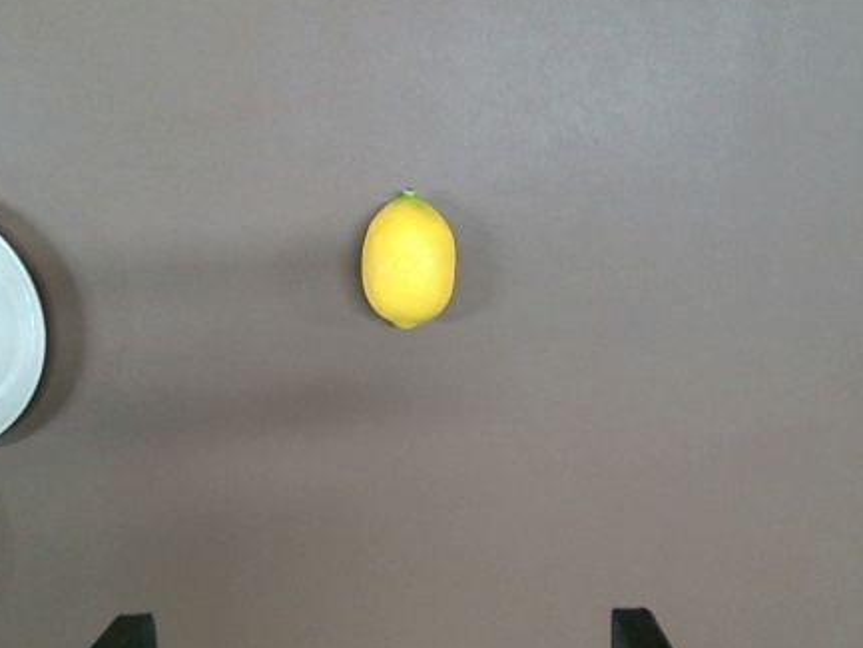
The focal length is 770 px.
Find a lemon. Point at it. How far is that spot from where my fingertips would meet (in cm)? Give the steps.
Where the fingertips would meet: pixel (386, 621), depth ≈ 16.4 cm
Lemon: pixel (407, 248), depth ≈ 49.0 cm
Forward = object depth - fingertip depth = 49.0 - 16.4 = 32.6 cm
Right of the fingertips ≈ -0.8 cm
Down from the fingertips ≈ -11.8 cm
Total distance = sqrt(forward^2 + right^2 + down^2) = sqrt(32.6^2 + (-0.8)^2 + (-11.8)^2) = 34.7 cm
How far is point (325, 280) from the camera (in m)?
0.554
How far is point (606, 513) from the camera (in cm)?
59.0
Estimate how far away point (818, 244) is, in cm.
55.0
